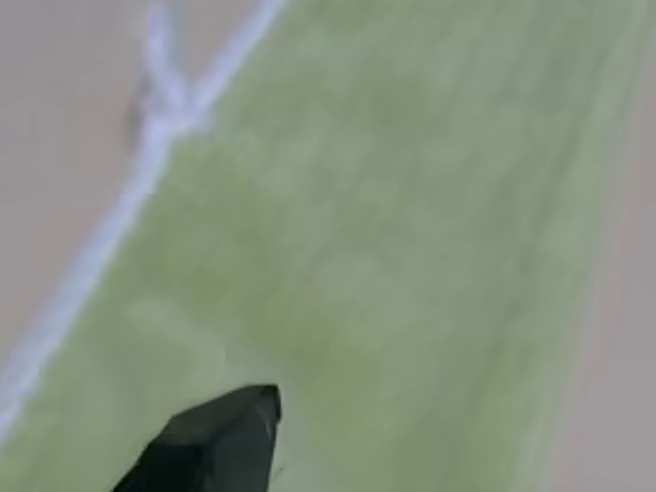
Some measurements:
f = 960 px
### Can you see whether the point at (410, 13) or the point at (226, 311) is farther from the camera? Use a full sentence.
Of the point at (410, 13) and the point at (226, 311), the more distant from the viewpoint is the point at (410, 13).

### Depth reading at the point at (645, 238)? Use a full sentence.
The photo places the point at (645, 238) at a depth of 255 millimetres.

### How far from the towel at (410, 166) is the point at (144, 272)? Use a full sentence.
The actual distance between the point at (144, 272) and the towel at (410, 166) is close to 79 millimetres.

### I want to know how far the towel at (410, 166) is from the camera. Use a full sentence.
Measured from the camera, the towel at (410, 166) is 275 millimetres away.

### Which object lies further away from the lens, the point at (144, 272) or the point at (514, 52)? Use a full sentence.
Checking the point at (144, 272) against the point at (514, 52), the farther from the camera turns out to be the point at (514, 52).

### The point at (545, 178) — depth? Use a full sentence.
The point at (545, 178) has a depth from the camera of 267 millimetres.

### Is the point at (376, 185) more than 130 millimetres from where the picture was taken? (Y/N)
Y

